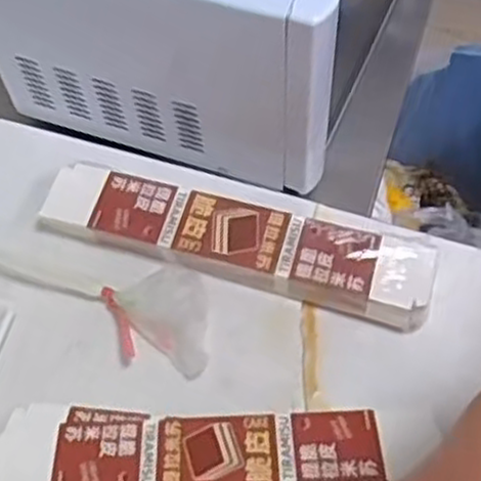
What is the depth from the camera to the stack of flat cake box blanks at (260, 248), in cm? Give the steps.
Opposite edges: (53, 181), (432, 292)
Real span across the line of sight ≈ 35.7 cm
Apparent span = sqrt((432 - 53)^2 + (292 - 181)^2) = 395 px
Focal length ≈ 770 px
Depth = focal length * real span / apparent span = 770 * 35.7 / 395 = 69.6 cm
